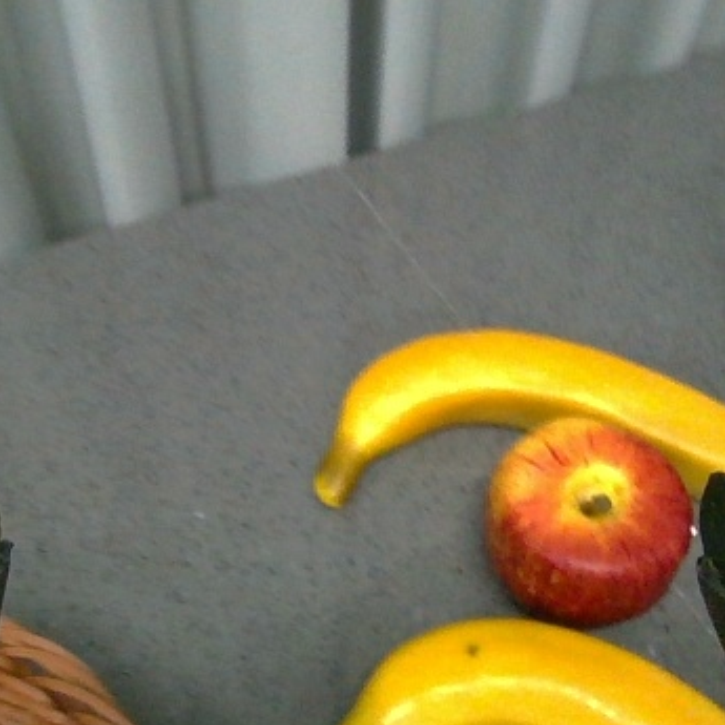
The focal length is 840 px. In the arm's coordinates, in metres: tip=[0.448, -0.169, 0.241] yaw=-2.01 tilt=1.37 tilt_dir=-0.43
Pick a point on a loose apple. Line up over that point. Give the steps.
Loose apple: at (589, 518)
Going straight down, the gripper lands: below the picture
Offset right in the picture ≈ 0.095 m
Offset up in the picture ≈ 0.101 m
Picture right, in the arm's axes = (cos(yaw), sin(yaw)) = (cos(-2.01), sin(-2.01)) = (-0.425, -0.905)
Picture up, in the arm's axes = (-sin(yaw), cos(yaw)) = (0.905, -0.425)
Move = offset right * picture right + offset up * picture up = 0.095 * (-0.425, -0.905) + 0.101 * (0.905, -0.425) = (0.051, -0.129) m
Target = tip + move = (0.448, -0.169) + (0.051, -0.129) = (0.499, -0.298) m
Length of the move = sqrt(0.051^2 + (-0.129)^2) = 0.139 m
Lined up before the move (within 0.02 m)? 0.139 >= 0.02, so no
